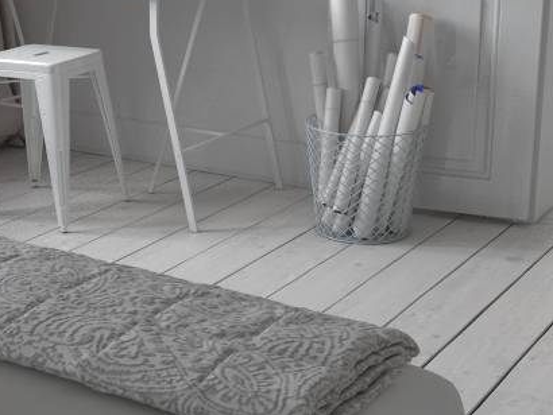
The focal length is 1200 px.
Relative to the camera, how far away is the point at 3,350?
58.1 inches

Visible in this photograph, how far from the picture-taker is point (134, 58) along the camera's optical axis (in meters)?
4.50

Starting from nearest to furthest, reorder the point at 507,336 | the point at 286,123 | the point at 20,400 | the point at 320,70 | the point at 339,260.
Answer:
the point at 20,400
the point at 507,336
the point at 339,260
the point at 320,70
the point at 286,123

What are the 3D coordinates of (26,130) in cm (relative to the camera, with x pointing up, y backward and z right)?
(27, -412, -87)

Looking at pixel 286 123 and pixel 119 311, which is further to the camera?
pixel 286 123

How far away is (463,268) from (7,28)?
2142 mm

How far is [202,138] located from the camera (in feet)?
14.6

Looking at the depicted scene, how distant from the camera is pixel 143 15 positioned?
4435mm

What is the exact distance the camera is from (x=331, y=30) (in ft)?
12.8

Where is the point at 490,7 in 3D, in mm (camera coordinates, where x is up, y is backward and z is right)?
(613, -3722, 650)

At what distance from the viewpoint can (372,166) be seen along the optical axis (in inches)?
144

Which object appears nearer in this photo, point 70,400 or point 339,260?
point 70,400

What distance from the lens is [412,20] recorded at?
372 cm

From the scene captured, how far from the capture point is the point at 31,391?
1.43 meters

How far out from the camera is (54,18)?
4.55 metres

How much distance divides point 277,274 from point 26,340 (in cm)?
197

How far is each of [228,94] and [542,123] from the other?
44.7 inches

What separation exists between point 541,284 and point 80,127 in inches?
81.9

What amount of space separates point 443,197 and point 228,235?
72 cm

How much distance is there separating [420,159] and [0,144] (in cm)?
188

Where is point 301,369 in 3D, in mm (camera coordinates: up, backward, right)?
(-189, -1405, 28)

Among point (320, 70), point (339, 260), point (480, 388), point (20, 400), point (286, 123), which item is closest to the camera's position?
point (20, 400)

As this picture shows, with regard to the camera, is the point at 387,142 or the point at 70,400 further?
the point at 387,142
